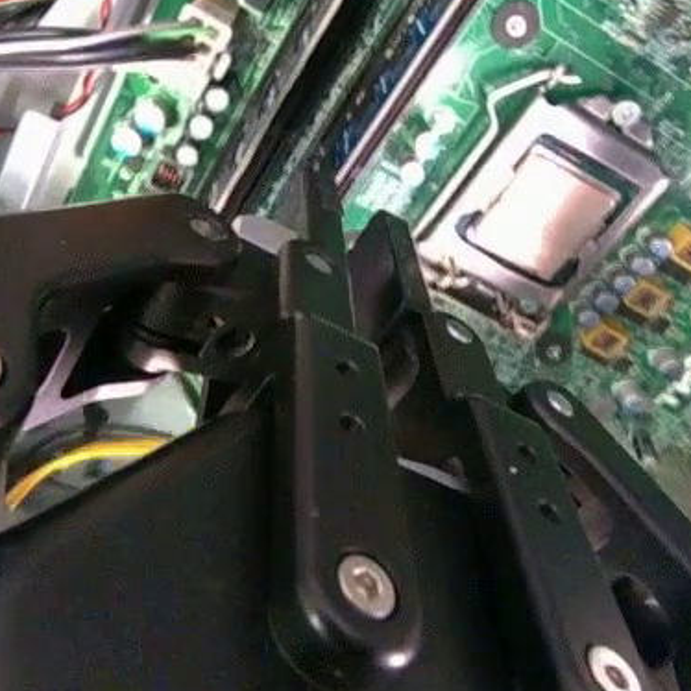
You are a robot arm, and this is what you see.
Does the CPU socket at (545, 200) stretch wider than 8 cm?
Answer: No
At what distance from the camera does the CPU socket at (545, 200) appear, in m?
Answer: 0.201 m
